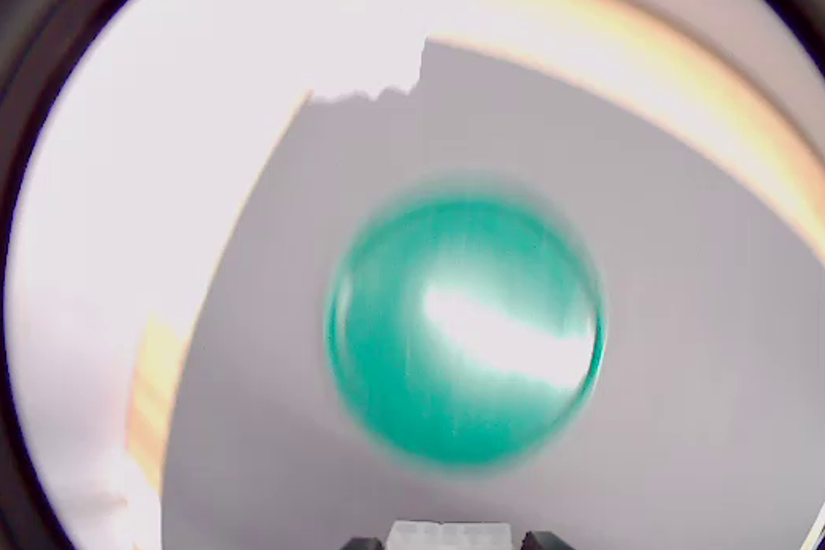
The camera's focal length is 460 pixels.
<question>how wide the round green lid seen at (x=464, y=328) is? Measure in cm.</question>
<answer>approximately 8.7 cm</answer>
